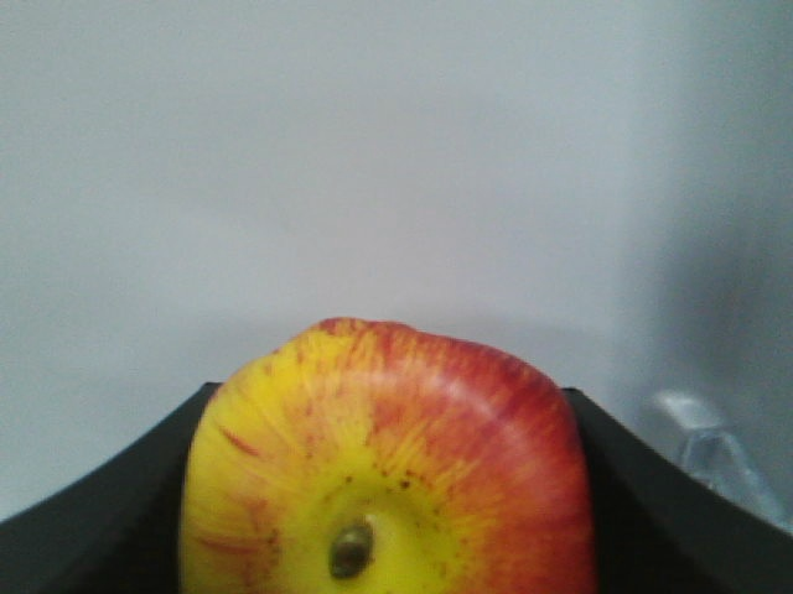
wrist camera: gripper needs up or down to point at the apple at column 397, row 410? up
